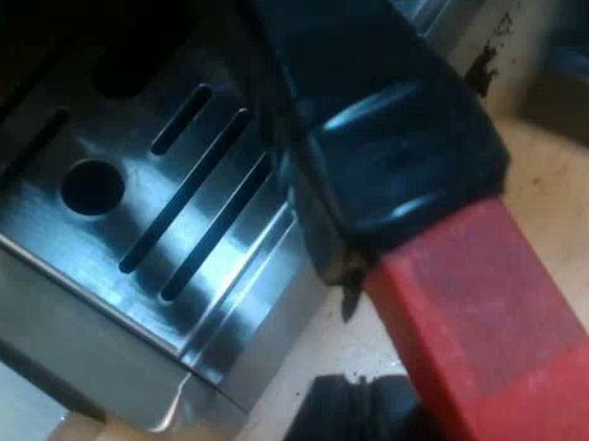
Farther one, the slotted brushed-steel drip tray near (176,223) or the spot at pixel (405,414)? Tell me briefly. Answer: The slotted brushed-steel drip tray near (176,223) is further away.
Work out how far the spot at pixel (405,414) is from the spot at pixel (149,243). [millimetres] Roughly is fine. Tell me briefly. Answer: About 155 millimetres.
The spot at pixel (306,287) — depth? [millimetres] Roughly is fine. Tell me briefly. Answer: Estimated at 262 millimetres.
Guess how far the spot at pixel (211,137) is from the lens. [millimetres] Roughly is fine. Tell me briefly. Answer: The depth is 252 millimetres.
what depth is the spot at pixel (237,239) at
[millimetres] Roughly is fine. Tell me briefly. Answer: Roughly 241 millimetres.
Can you tell if the spot at pixel (406,420) is closer to the camera than the spot at pixel (149,243)? Return a boolean. Answer: True
Depth estimate for the spot at pixel (211,414), please. [millimetres] Roughly is fine. Tell me briefly. Answer: That's 240 millimetres.
